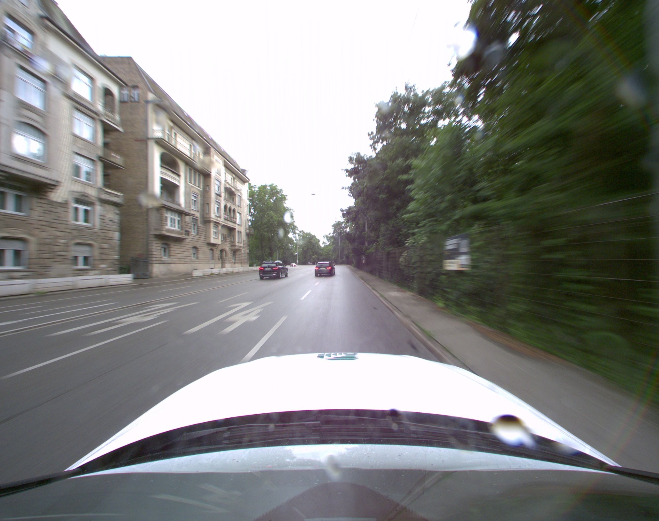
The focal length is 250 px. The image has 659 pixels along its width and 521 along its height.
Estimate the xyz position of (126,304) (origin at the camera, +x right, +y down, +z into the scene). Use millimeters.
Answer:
(-7616, 1661, 9072)

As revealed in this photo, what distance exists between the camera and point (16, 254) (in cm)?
1556

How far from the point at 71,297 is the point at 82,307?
5523 millimetres

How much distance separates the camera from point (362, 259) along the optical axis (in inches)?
1230

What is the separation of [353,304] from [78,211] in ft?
77.7

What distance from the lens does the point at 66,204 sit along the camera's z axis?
17.8 metres

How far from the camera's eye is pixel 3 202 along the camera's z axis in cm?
1492

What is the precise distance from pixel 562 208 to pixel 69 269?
26708 millimetres

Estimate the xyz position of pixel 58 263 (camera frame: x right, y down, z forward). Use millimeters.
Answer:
(-19265, 302, 17239)

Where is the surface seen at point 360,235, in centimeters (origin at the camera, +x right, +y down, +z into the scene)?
(384, -338, 3563)

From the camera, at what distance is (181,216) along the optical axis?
2916cm

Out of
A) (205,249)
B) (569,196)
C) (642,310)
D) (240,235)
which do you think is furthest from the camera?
(240,235)

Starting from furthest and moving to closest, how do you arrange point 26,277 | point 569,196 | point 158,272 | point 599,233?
point 158,272 > point 26,277 > point 569,196 > point 599,233

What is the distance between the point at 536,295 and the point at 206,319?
7672 millimetres

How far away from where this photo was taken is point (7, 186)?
14.9 meters

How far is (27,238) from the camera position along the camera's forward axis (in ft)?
51.3

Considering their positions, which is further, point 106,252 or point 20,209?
point 106,252

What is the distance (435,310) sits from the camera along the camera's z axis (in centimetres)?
634

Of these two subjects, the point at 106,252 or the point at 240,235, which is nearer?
the point at 106,252

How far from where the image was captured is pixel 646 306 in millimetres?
2321

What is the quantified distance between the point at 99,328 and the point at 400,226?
13.4 m

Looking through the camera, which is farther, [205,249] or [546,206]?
[205,249]

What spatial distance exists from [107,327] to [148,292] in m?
9.41
